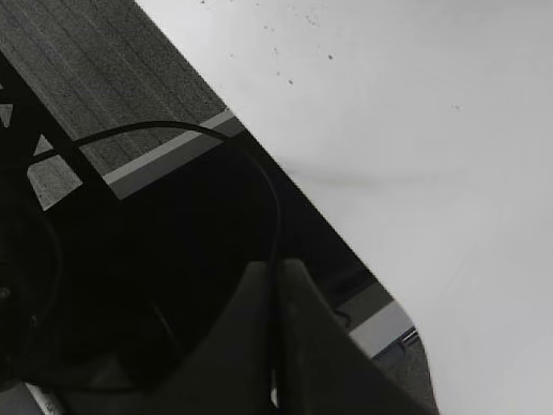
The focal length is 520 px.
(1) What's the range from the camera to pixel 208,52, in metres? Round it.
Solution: 0.30 metres
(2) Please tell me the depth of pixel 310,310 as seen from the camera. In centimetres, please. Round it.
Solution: 9 centimetres
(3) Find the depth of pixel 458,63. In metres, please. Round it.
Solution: 0.23 metres
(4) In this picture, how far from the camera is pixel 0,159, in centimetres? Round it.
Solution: 39 centimetres
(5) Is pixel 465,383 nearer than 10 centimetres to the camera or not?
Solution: no
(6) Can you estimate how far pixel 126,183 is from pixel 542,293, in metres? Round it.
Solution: 0.46 metres
